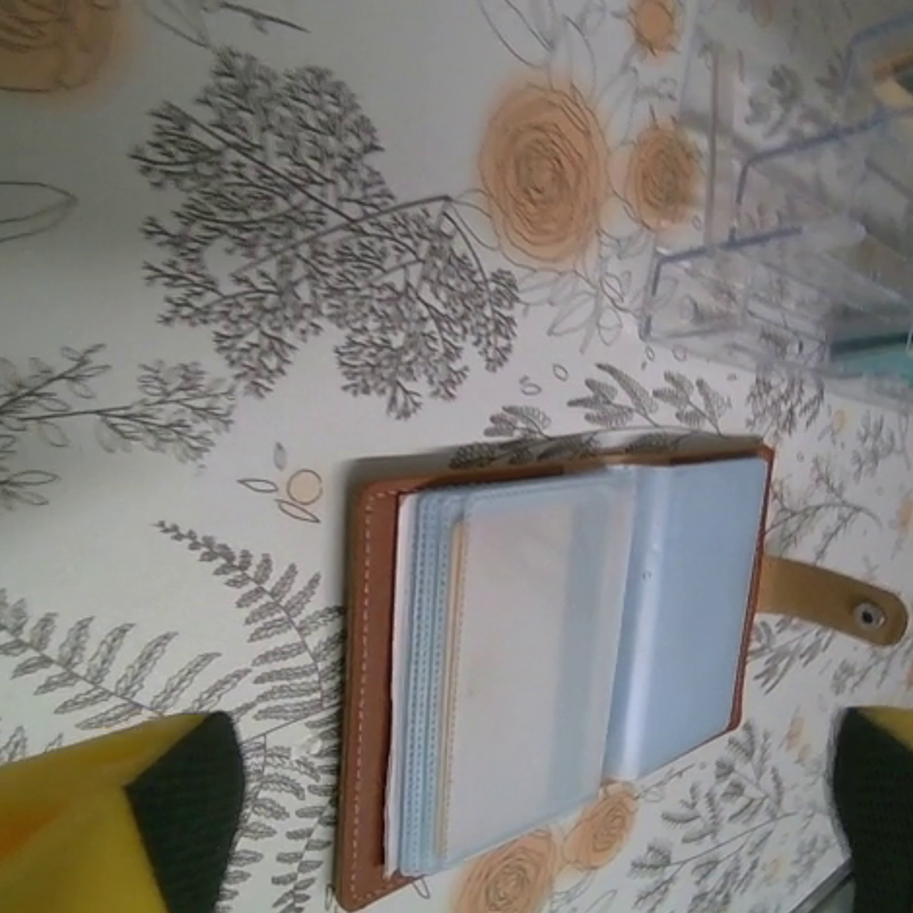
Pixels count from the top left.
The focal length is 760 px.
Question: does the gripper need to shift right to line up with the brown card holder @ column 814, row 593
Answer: yes

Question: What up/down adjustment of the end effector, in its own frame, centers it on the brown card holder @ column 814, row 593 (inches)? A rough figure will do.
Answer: down by 3 inches

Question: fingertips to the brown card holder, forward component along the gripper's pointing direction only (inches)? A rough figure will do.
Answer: about 6 inches

